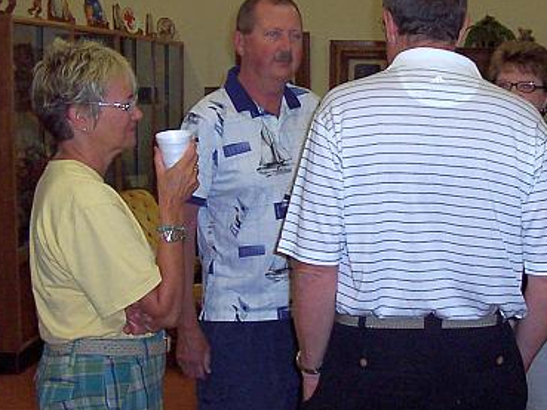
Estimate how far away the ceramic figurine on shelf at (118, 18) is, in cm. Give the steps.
Edge pixels: (114, 2), (120, 30)
Actual size ≈ 20.1 cm
Size in pixels = √((120 − 114)² + (30 − 2)²) = 29 px
Focal length ≈ 1060 px
Distance from the camera = focal length × actual size ÷ size in pixels = 1060 × 20.1 ÷ 29 = 734.7 cm
